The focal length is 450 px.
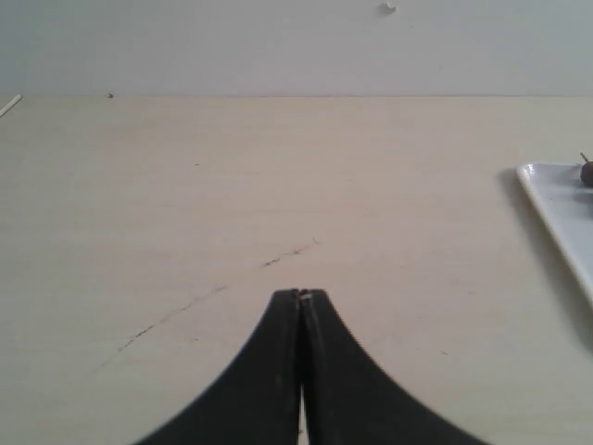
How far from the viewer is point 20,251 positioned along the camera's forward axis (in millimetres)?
389

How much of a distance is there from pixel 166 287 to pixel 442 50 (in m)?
0.496

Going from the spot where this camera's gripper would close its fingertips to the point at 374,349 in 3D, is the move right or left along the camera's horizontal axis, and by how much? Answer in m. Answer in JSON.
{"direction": "right", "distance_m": 0.052}

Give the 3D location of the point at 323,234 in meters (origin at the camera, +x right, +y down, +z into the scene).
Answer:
(0.026, 0.029, 0.410)

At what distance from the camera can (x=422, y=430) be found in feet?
0.199

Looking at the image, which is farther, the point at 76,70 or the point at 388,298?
the point at 76,70

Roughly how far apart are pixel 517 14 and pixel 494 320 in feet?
1.502

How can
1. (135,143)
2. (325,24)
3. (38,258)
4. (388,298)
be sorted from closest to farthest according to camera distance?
(388,298) < (38,258) < (135,143) < (325,24)

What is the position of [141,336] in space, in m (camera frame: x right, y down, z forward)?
(-0.107, 0.093, 0.320)

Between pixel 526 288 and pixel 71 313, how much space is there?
34.3 centimetres

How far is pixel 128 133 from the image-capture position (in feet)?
1.854

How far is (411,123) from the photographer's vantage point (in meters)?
0.591

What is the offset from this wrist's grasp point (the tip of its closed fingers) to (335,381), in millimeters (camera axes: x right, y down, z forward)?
(5, -2, -45)

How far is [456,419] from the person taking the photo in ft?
0.893

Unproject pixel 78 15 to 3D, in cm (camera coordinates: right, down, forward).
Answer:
(-27.4, -23.6, 58.3)

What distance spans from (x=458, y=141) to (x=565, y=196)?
0.446ft

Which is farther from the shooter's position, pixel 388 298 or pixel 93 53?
pixel 93 53

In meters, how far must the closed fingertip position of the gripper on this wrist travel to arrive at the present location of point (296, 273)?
0.252

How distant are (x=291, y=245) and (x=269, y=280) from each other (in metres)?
0.045

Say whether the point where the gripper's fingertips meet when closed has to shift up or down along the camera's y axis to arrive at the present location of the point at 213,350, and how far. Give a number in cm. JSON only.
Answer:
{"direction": "down", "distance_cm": 6.9}

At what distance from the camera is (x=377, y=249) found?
39.3cm

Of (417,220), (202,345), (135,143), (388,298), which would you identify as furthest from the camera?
(135,143)

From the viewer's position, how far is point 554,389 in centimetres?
28.8

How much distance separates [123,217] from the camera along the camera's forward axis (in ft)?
1.405

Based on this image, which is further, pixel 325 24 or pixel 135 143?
pixel 325 24

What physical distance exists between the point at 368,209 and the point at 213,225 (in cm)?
14.8

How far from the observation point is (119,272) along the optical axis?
0.370m
